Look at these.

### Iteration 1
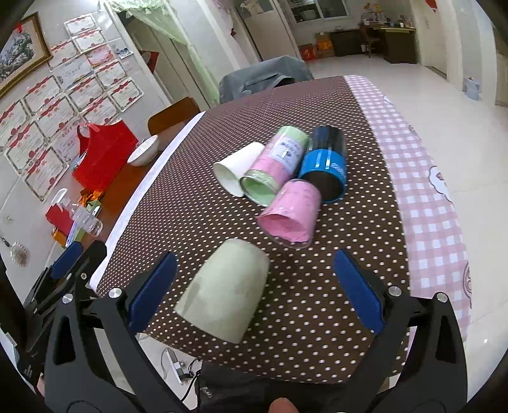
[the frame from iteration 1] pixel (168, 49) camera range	68.0 inches.
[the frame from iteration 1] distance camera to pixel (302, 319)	7.0 inches.

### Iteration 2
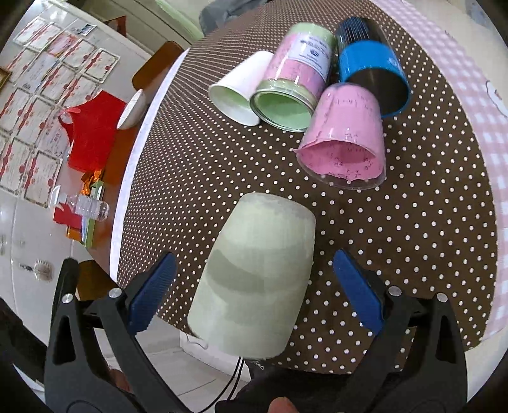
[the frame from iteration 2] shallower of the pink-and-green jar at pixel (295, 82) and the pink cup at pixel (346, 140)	The pink cup.

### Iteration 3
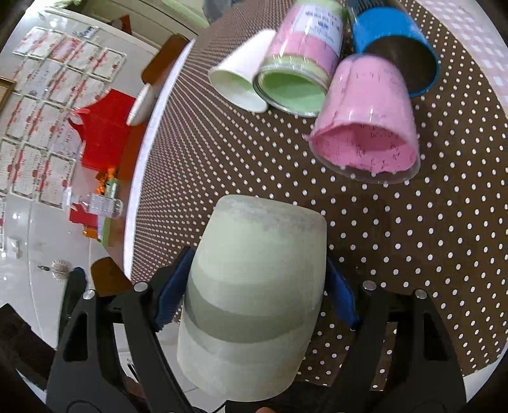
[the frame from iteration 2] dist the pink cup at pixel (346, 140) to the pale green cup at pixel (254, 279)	3.7 inches.
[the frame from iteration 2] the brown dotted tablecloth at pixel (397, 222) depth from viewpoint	4.9 inches.

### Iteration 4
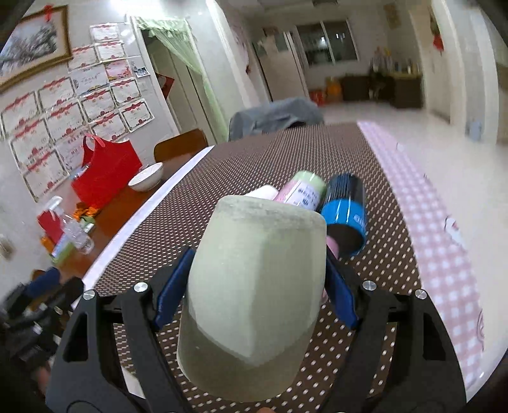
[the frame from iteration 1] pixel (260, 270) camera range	7.8 inches.
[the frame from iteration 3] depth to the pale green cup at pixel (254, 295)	2.9 inches.
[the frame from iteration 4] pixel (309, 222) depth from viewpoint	3.8 inches.
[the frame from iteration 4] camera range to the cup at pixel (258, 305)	2.9 inches.
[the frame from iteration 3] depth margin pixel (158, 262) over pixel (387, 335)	7.9 inches.
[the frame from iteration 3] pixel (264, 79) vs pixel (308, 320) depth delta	2.7 inches.
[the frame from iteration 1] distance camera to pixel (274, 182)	10.6 inches.
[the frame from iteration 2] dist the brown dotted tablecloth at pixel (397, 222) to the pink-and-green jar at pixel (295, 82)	5.6 inches.
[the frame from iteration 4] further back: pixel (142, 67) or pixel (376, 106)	Pixel (376, 106).
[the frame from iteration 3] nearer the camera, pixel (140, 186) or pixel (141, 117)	Pixel (140, 186).
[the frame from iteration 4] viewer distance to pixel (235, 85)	83.8 inches.
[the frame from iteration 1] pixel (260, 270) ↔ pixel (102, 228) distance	25.1 inches.
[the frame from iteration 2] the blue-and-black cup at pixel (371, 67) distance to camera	4.1 inches.
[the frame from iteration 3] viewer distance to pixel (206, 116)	11.2 inches.
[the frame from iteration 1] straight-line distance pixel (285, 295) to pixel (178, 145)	25.0 inches.
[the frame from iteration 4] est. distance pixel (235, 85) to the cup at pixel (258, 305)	98.2 inches.
